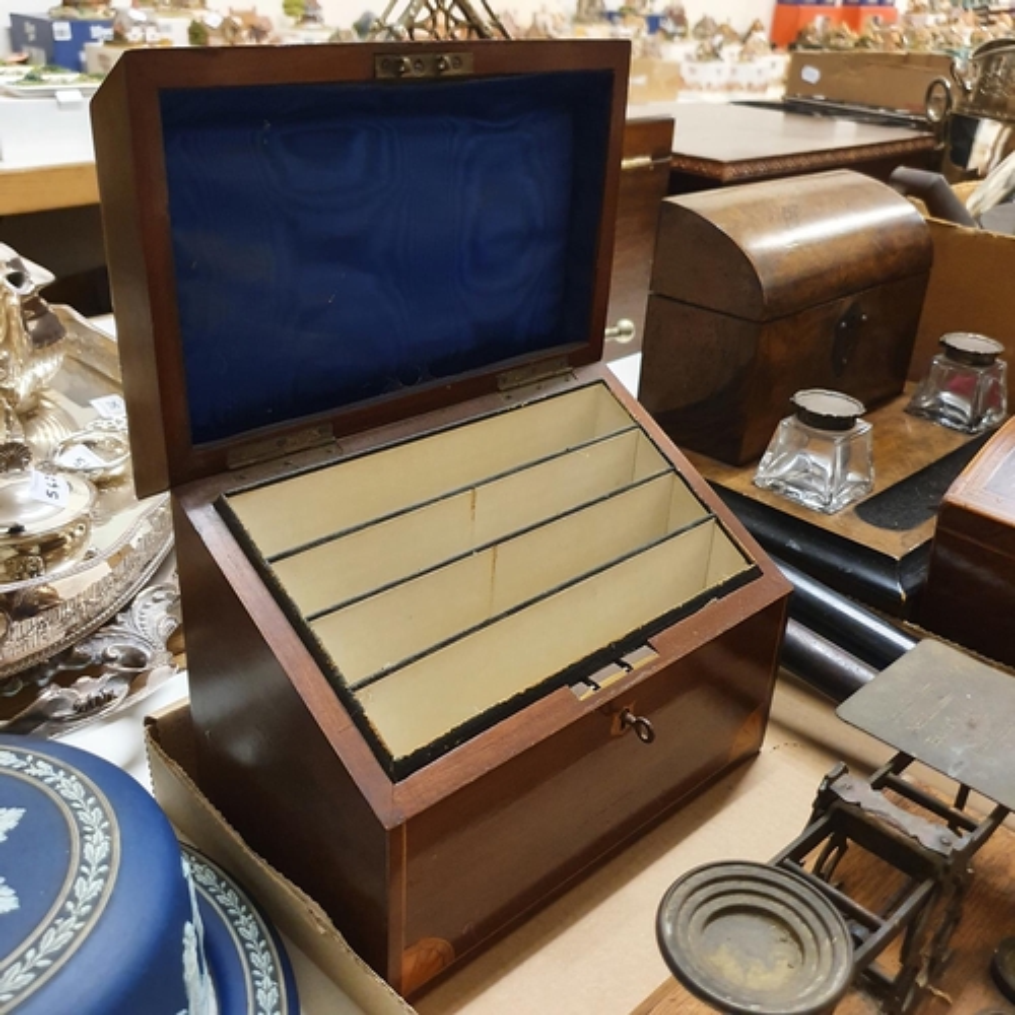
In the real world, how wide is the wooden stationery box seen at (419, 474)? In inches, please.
~8.0 inches
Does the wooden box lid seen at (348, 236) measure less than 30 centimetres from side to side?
yes
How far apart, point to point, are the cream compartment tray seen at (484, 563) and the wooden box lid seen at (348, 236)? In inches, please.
~6.1 inches
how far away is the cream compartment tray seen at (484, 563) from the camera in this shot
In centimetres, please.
~70.4 centimetres
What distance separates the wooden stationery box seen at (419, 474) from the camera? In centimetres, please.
~72.3 centimetres
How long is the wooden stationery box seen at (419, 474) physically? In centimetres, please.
~37.7 centimetres
